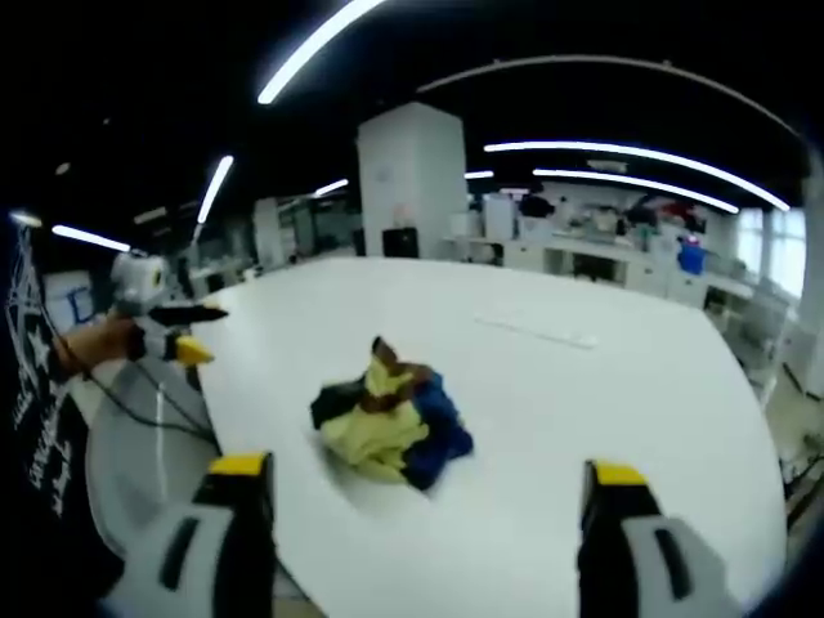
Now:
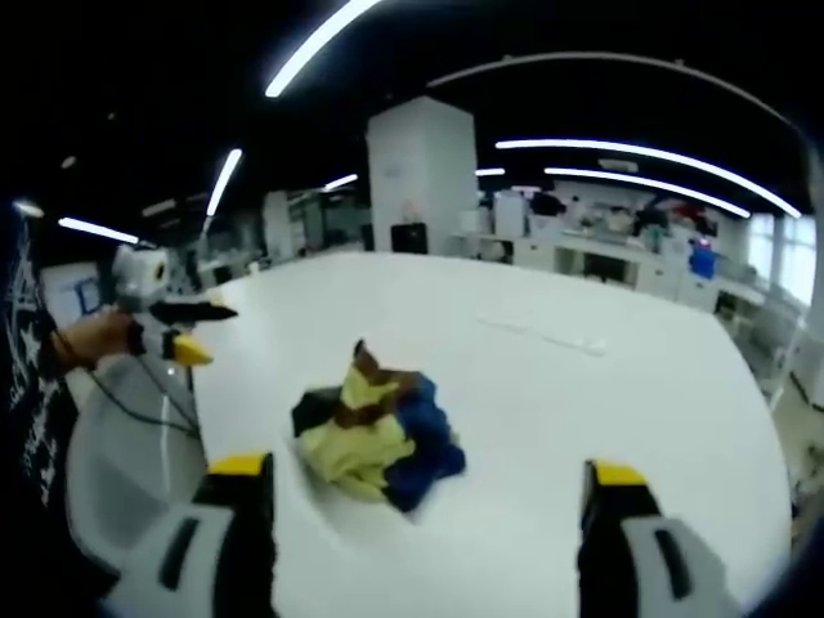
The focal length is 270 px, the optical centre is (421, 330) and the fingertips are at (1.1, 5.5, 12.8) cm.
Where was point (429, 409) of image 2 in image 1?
[439, 396]
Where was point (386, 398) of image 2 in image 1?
[403, 387]
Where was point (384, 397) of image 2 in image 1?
[400, 386]
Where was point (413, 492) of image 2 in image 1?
[429, 472]
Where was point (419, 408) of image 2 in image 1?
[431, 395]
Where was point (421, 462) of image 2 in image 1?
[434, 444]
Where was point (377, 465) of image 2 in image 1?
[396, 448]
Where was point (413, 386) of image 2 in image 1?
[424, 377]
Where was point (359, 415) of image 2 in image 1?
[381, 402]
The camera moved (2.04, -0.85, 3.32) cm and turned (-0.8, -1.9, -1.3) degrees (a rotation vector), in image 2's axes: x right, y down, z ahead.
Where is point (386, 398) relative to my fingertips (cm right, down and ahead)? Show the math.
Same point in image 1: (403, 387)
Lens distortion: small
Corrected for the turn = (403, 387) rotated by (0.8, 1.9, 1.3) degrees = (411, 383)
Disparity in x = 411 - 386 = 25 px
Pixels from centre = 411 - 421 = -10 px
Depth = (focal length * move right - pixels from centre * move ahead) / disparity = (270 * 2.04 - (-10) * 3.32) / 25 = (550.8 - (-33.2)) / 25 = 584 / 25 = 23.4 cm
Right of the camera = (x - centre x) * depth / focal length = (386 - 421) * 23.4 / 270 = -3.0 cm
Down from the camera = (y - centre y) * depth / focal length = (398 - 330) * 23.4 / 270 = 5.9 cm
From the fingertips = (right, down, depth) - fingertips = (-3.0, 5.9, 23.4) - (1.1, 5.5, 12.8) = (-4.1, 0.4, 10.6) cm
Would the fingertips close on that exact spot? no
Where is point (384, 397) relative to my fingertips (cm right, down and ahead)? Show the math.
Same point in image 1: (400, 386)
Lens distortion: small
Corrected for the turn = (400, 386) rotated by (0.8, 1.9, 1.3) degrees = (408, 382)
Disparity in x = 408 - 384 = 24 px
Pixels from centre = 408 - 421 = -13 px
Depth = (focal length * move right - pixels from centre * move ahead) / disparity = (270 * 2.04 - (-13) * 3.32) / 24 = (550.8 - (-43.16)) / 24 = 593.96 / 24 = 24.7 cm
Right of the camera ≈ -3.5 cm
Down from the camera ≈ 6.3 cm
From the fingertips = (right, down, depth) - fingertips = (-3.5, 6.3, 24.7) - (1.1, 5.5, 12.8) = (-4.6, 0.8, 11.9) cm
Would the fingertips close on that exact spot? no
